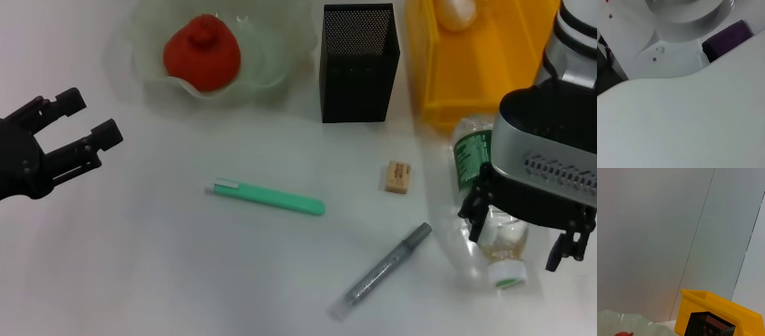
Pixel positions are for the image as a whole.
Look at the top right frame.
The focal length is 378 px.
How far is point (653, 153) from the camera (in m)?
0.27
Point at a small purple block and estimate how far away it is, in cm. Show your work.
Position in the image: (728, 37)
Endpoints: (705, 53), (748, 26)
Size in the image = √((748 - 705)² + (53 - 26)²) = 51 px
Real size ≈ 10.1 cm
Distance = focal length · real size / size in the image = 378 · 10.1 / 51 = 74.9 cm
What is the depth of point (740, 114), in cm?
26.4
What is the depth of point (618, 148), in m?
0.27
